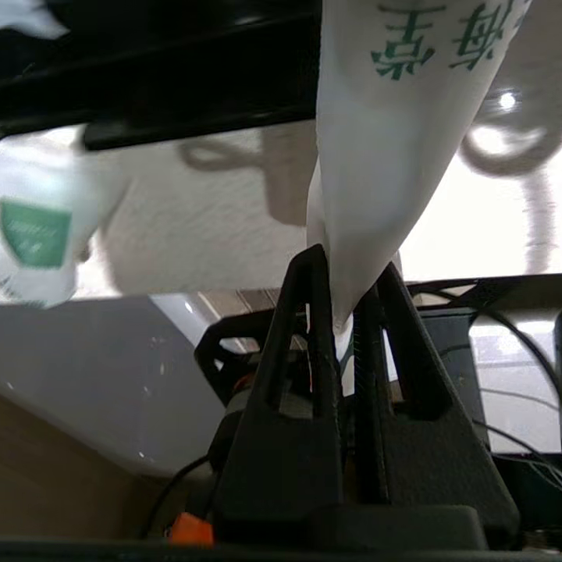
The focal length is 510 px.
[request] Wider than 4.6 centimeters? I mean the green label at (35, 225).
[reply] No
